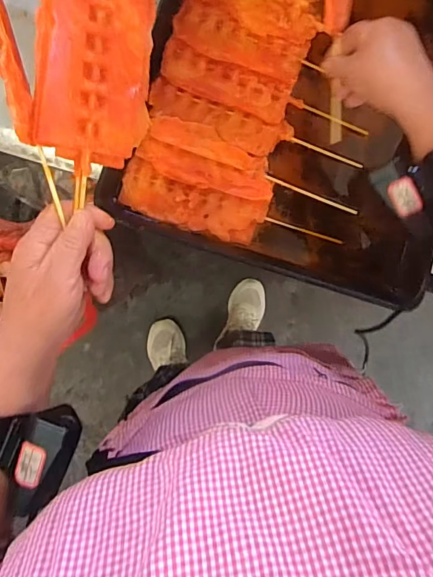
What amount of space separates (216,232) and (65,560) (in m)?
0.363

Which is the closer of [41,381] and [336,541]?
[336,541]

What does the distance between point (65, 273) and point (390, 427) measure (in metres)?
0.244

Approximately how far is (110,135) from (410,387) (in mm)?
1271

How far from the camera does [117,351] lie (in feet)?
4.316

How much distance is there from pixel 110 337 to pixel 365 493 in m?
1.108

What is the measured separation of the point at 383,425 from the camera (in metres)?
0.311

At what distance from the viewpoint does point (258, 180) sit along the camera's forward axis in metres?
0.541

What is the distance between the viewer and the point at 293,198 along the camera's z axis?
0.562 metres

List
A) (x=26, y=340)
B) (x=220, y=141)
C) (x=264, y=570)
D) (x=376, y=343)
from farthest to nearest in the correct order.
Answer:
1. (x=376, y=343)
2. (x=220, y=141)
3. (x=26, y=340)
4. (x=264, y=570)

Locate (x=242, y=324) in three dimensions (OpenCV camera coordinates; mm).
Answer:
(69, 86, 1228)

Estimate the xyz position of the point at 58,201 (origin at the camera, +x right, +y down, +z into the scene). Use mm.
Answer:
(-122, -68, 345)

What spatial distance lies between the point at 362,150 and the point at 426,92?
0.223 metres

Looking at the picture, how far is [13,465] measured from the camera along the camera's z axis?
34.9cm

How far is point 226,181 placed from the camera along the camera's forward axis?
534 mm

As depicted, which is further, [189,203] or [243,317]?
[243,317]

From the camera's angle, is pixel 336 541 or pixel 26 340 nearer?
pixel 336 541

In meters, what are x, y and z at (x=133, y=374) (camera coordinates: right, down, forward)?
(-0.230, 0.225, 1.324)

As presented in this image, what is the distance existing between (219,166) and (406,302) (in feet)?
0.940

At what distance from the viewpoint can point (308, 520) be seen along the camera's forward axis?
0.255m

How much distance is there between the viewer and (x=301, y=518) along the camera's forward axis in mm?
256

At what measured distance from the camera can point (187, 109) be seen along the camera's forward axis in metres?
0.527

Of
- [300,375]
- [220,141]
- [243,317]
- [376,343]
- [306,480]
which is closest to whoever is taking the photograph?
[306,480]
